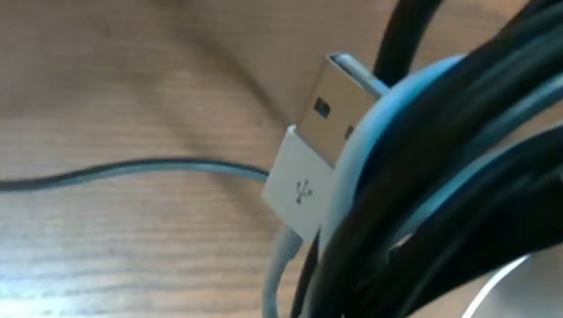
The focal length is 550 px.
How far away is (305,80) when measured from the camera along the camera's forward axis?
30.8 centimetres

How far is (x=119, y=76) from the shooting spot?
0.265m

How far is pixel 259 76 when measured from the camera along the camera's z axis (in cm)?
29.5

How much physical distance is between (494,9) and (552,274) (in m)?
0.212

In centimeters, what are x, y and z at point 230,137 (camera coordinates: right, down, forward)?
(-2.5, -1.1, 29.0)

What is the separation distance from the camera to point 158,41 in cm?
27.2

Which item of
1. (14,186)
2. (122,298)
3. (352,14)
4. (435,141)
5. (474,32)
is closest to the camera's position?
(435,141)

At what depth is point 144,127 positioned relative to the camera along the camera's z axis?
271mm

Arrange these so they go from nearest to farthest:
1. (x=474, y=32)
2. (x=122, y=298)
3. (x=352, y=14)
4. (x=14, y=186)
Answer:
(x=14, y=186) → (x=122, y=298) → (x=352, y=14) → (x=474, y=32)

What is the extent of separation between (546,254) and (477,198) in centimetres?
38.9

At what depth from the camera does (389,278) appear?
7.8cm

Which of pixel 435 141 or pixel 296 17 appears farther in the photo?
pixel 296 17

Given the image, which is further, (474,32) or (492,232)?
(474,32)

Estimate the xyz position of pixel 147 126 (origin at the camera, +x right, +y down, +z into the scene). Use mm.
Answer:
(-63, -15, 271)

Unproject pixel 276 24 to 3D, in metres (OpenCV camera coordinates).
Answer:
(-0.002, -0.071, 0.299)

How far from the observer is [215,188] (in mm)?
288

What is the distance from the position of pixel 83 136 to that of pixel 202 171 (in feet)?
0.190

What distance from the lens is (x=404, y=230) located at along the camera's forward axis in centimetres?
7.8

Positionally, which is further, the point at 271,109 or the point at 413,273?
the point at 271,109

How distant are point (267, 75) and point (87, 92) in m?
0.090

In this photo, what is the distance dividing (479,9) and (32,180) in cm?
28.8

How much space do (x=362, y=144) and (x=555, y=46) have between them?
3.0cm

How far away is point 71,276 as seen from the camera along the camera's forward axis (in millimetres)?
259
